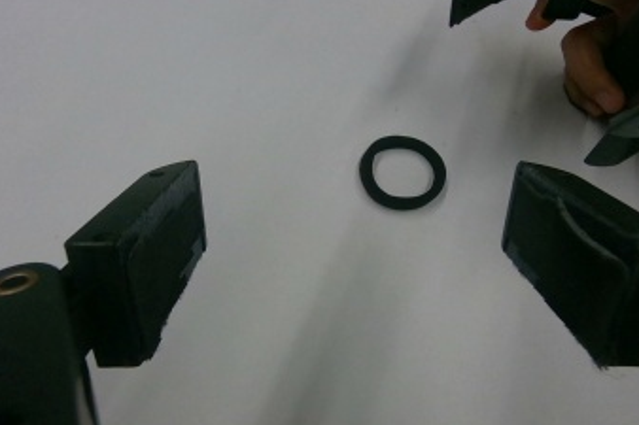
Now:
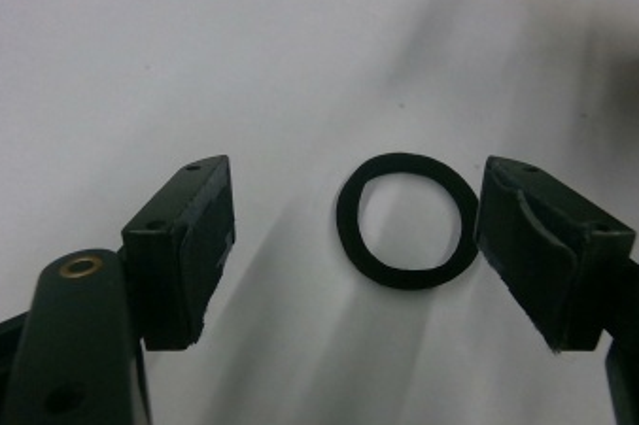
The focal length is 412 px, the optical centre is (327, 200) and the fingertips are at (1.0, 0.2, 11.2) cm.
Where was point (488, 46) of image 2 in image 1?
[453, 69]
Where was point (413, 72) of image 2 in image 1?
[402, 88]
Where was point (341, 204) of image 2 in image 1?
[362, 166]
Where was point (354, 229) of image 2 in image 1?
[372, 182]
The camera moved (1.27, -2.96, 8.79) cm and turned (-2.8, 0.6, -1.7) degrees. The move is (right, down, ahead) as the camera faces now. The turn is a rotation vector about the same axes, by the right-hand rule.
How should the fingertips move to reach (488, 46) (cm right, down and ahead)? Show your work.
Match in image 1: (453, 69)
Lens distortion: small
Without the rotation = (453, 69) rotated by (2.8, -0.6, 1.7) degrees = (455, 51)
Parallax in x = 455 - 488 = -33 px
Pixels from centre = 455 - 327 = 128 px
Depth = (focal length * move right - pixels from centre * move ahead) / parallax = (412 * 1.27 - 128 * 8.79) / (-33) = (523.24 - 1125.12) / (-33) = -601.88 / (-33) = 18.2 cm
Right of the camera: about 7.2 cm
Down from the camera: about -6.9 cm
Offset = (right, down, depth) - fingertips = (7.2, -6.9, 18.2) - (1.0, 0.2, 11.2) = (6.2, -7.1, 7.0) cm
Between the fingers? no
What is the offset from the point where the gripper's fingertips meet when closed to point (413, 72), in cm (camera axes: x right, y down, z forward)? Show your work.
Match in image 1: (402, 88)
Lens distortion: small, but there's too little parallax to triangulate reliably
Estimated depth: about 16.4 cm
Right of the camera = (x - centre x) * depth / focal length = (413 - 327) * 16.4 / 412 = 3.4 cm
Down from the camera = (y - centre y) * depth / focal length = (72 - 200) * 16.4 / 412 = -5.1 cm
Offset = (right, down, depth) - fingertips = (3.4, -5.1, 16.4) - (1.0, 0.2, 11.2) = (2.4, -5.3, 5.2) cm
Between the fingers? no
